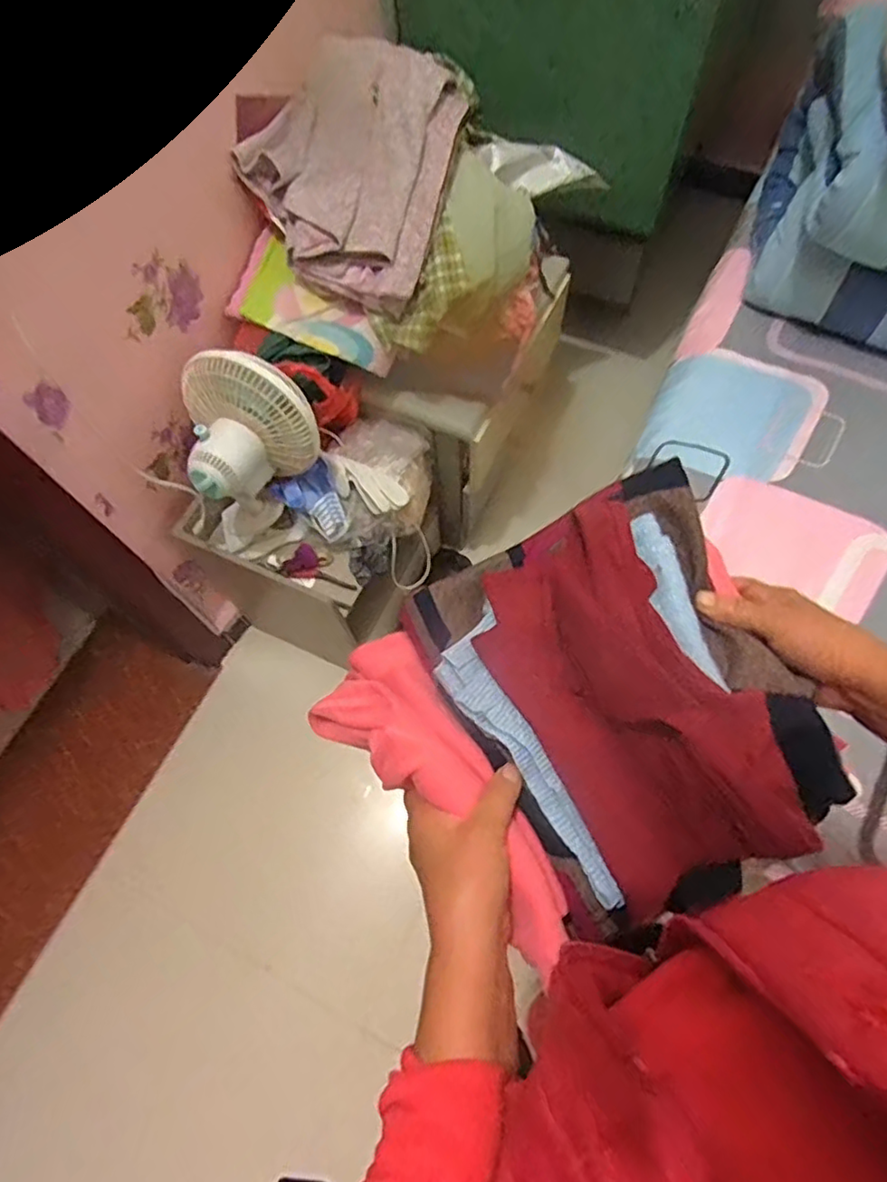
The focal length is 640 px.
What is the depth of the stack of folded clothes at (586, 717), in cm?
43.2
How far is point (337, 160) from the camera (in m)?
0.88
